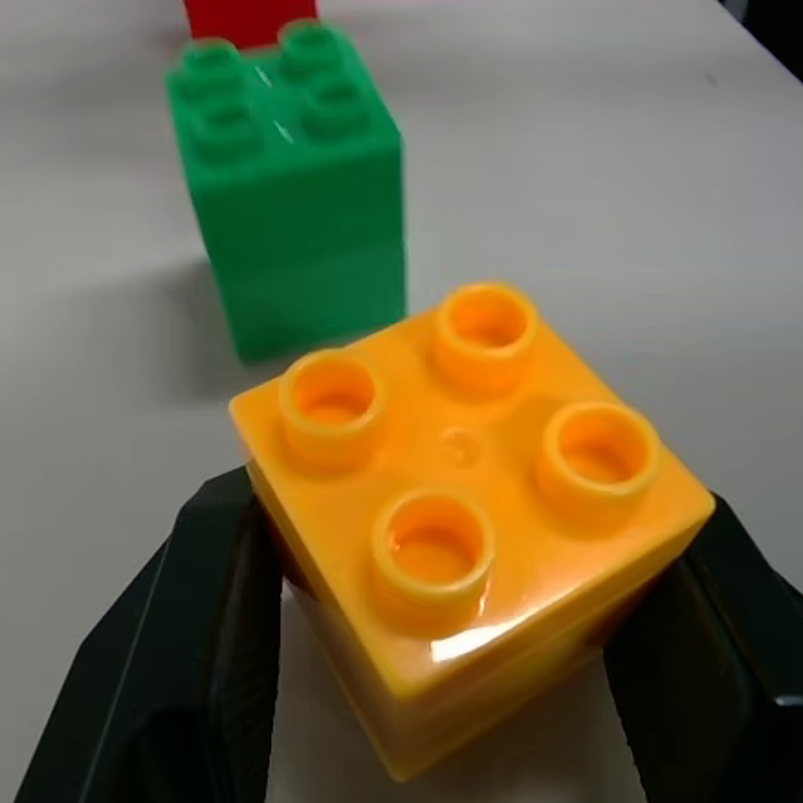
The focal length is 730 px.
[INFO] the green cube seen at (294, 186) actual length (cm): 4.5
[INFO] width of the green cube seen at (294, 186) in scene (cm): 2.9
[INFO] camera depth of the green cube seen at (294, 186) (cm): 10.1
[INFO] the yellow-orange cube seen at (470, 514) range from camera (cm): 6.5
